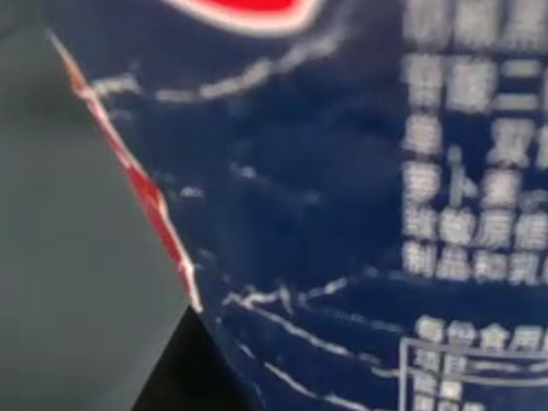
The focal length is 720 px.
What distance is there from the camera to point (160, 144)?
0.159ft

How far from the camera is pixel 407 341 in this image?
2.02 inches

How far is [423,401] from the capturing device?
5.6 cm

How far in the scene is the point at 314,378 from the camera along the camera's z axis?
59mm

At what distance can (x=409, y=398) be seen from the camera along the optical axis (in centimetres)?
5.7

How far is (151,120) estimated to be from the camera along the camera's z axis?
47mm

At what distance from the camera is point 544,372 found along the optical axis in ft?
0.17

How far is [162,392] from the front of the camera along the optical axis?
8.4 cm
